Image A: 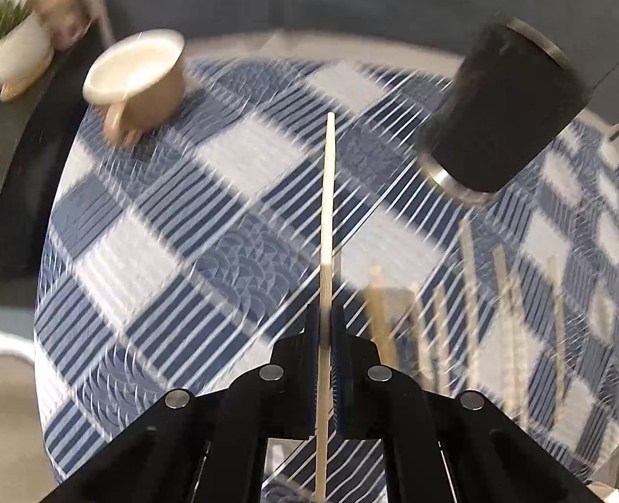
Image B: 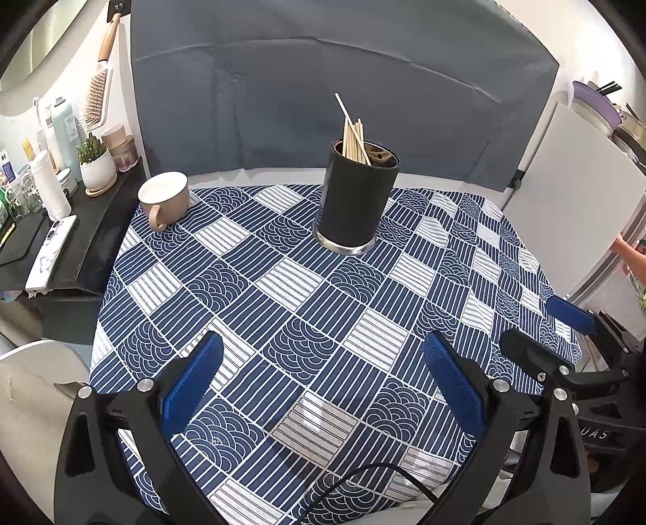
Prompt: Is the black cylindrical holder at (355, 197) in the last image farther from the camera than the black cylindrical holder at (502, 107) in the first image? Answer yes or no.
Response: yes

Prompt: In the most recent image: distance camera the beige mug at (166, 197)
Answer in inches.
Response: 13.8 in

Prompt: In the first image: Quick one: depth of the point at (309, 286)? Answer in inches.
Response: 8.7 in

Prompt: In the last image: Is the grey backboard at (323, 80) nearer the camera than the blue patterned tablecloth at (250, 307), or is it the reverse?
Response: the blue patterned tablecloth

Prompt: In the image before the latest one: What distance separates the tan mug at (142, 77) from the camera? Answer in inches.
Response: 7.5 in

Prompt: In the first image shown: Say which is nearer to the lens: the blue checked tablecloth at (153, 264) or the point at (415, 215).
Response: the blue checked tablecloth at (153, 264)

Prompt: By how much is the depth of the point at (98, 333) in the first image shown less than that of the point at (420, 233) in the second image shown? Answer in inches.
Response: 12.4 in

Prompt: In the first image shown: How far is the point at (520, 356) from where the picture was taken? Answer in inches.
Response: 8.8 in

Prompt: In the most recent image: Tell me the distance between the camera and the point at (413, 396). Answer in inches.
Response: 10.9 in

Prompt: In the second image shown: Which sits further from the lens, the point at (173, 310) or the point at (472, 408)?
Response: the point at (173, 310)

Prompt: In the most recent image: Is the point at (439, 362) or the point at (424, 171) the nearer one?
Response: the point at (439, 362)

